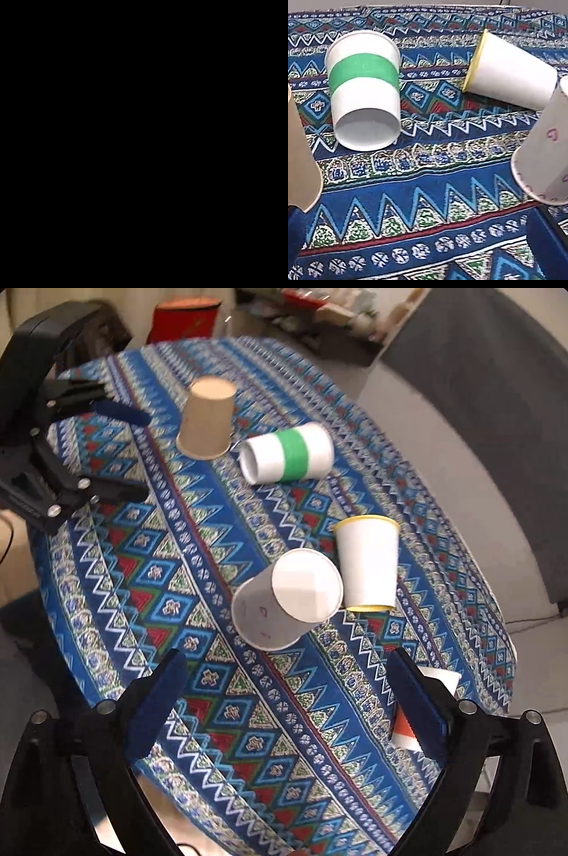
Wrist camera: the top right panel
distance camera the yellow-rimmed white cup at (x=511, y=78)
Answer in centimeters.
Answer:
28.3 centimeters
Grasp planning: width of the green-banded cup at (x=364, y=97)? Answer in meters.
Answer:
0.058 meters
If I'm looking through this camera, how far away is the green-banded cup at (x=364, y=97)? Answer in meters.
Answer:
0.215 meters
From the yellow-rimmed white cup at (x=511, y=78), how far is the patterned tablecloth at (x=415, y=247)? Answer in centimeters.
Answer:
18.9 centimeters
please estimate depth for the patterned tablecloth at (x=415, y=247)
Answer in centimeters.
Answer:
18.8 centimeters
